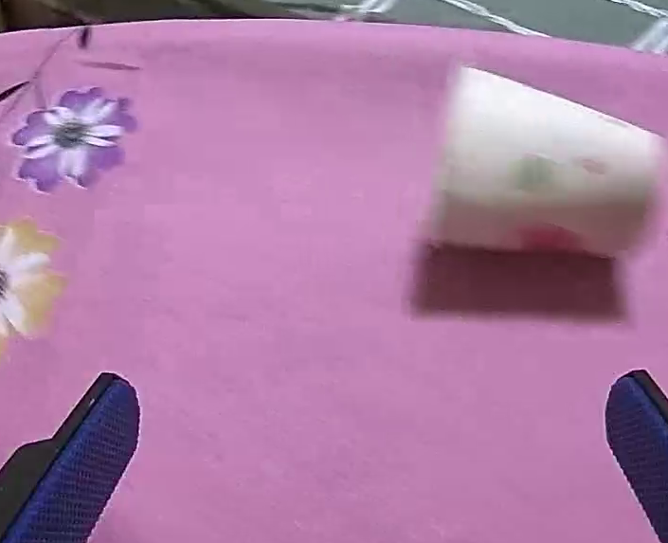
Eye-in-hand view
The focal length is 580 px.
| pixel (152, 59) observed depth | 28.5 cm |
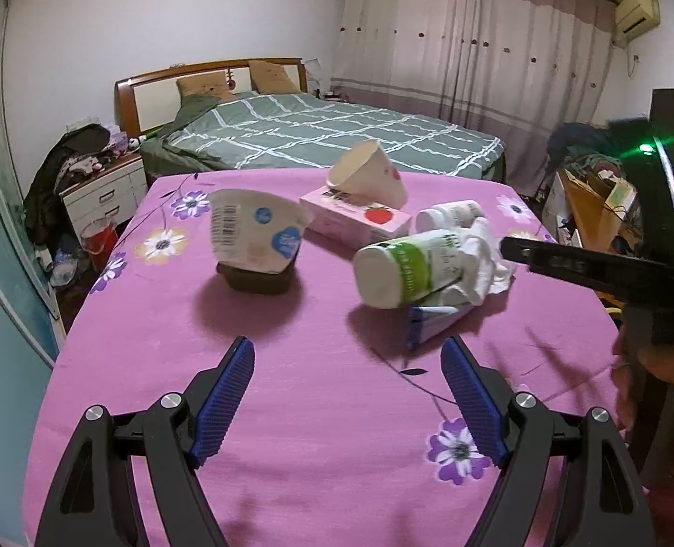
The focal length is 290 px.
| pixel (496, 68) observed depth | 197.4 cm |
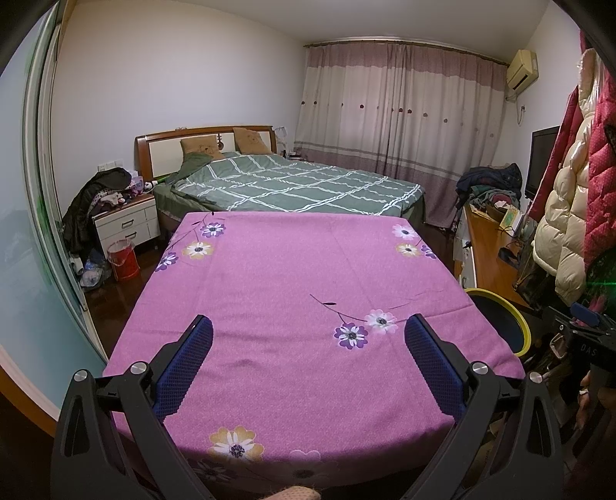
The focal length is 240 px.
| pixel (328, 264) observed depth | 46.6 cm |
